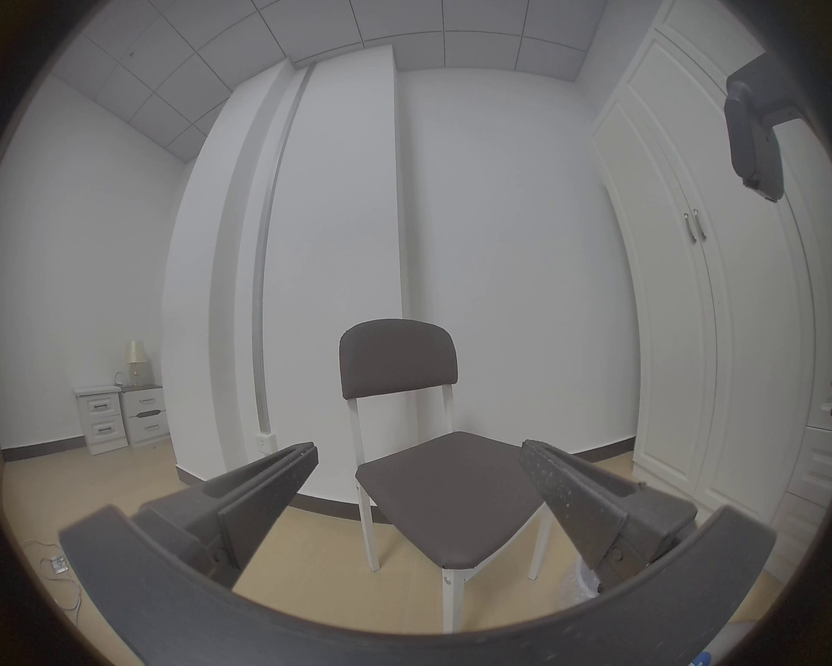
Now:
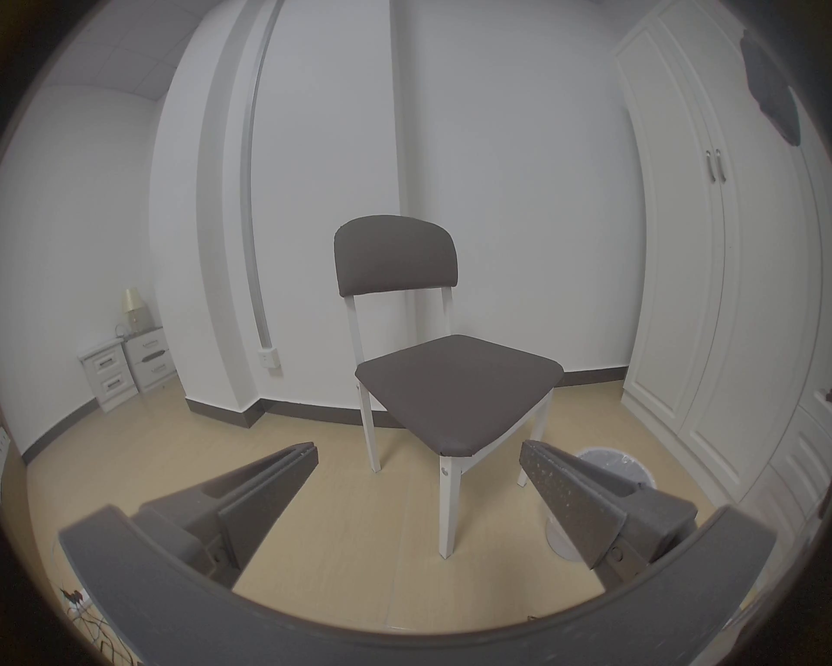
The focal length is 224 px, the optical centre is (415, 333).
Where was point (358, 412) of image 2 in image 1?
[356, 508]
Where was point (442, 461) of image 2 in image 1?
[444, 572]
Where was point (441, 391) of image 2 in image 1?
[443, 499]
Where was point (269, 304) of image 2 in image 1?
[272, 390]
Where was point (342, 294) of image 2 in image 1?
[345, 396]
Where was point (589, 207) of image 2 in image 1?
[579, 290]
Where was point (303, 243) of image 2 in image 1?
[309, 336]
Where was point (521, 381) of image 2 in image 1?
[523, 483]
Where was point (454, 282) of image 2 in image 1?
[454, 380]
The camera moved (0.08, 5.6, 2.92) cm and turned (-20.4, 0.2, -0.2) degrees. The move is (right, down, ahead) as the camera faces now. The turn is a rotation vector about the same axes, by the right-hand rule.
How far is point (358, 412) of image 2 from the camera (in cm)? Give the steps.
Same point in image 1: (356, 508)
Lens distortion: too large to triangulate
Depth ≈ 92.6 cm
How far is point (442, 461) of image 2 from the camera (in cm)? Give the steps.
Same point in image 1: (444, 572)
Lens distortion: too large to triangulate
Depth ≈ 30.9 cm
